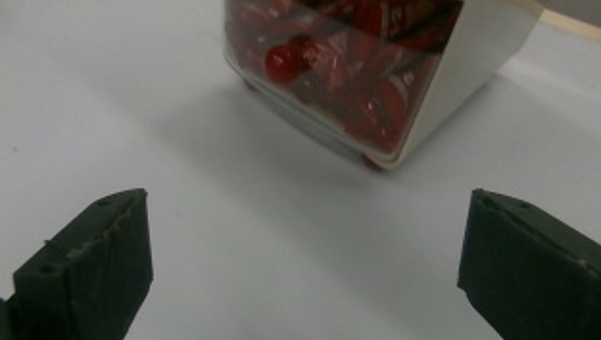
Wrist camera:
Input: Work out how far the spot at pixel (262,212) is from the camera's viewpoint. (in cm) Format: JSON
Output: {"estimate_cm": 20.5}
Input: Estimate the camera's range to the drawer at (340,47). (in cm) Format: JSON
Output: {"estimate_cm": 18.0}
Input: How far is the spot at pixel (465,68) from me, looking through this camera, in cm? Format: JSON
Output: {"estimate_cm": 20.0}
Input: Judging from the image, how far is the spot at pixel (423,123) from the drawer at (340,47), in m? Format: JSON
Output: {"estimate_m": 0.051}
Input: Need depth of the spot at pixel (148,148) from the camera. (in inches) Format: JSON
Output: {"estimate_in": 8.8}
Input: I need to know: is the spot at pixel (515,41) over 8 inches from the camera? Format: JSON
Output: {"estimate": true}
